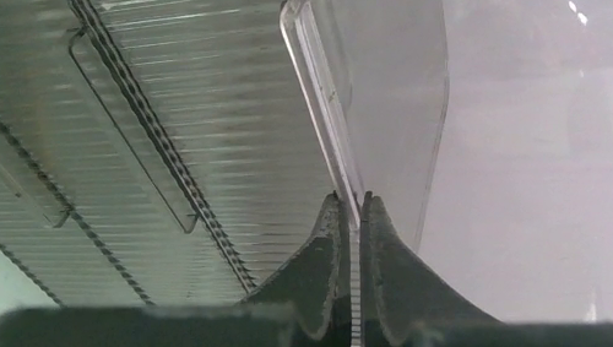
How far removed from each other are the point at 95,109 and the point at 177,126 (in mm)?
24

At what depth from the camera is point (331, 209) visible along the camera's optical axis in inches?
5.05

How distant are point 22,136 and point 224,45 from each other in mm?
79

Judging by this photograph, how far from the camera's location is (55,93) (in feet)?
0.495

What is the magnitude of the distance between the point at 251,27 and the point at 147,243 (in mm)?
100

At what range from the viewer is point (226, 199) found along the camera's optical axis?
0.536 ft

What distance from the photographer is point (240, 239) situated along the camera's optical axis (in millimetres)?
175

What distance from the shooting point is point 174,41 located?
0.130m

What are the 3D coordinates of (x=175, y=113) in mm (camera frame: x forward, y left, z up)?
(145, 34, 16)

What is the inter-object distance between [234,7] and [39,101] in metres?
0.070

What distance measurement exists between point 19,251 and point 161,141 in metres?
0.105

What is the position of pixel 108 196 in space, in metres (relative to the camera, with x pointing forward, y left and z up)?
(0.178, 0.063, -0.007)

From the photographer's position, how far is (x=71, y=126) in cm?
15.8

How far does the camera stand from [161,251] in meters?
0.193

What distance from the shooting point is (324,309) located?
7.5 cm

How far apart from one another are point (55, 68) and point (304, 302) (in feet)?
0.340

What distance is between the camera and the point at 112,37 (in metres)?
0.133

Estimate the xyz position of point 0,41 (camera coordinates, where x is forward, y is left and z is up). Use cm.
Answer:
(14.3, 7.9, 3.4)
